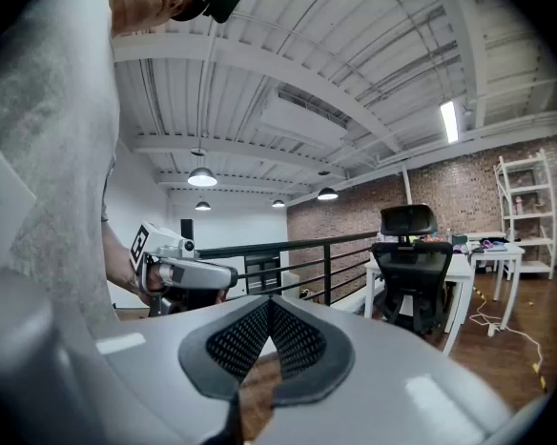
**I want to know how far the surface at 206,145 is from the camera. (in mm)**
About 2445 millimetres.

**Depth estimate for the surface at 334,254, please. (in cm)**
About 508.0 centimetres.

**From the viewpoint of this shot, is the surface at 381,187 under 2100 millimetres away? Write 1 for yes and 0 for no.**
0

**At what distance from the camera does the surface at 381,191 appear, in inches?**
About 139.6 inches.

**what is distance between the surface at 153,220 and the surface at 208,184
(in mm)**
About 2748 millimetres.

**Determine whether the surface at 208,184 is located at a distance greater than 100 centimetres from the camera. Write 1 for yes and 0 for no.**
1

